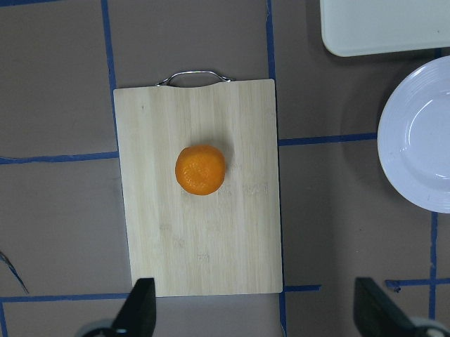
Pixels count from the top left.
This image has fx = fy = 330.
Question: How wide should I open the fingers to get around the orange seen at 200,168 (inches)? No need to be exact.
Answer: 3 inches

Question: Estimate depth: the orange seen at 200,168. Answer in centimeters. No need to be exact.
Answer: 43 centimeters

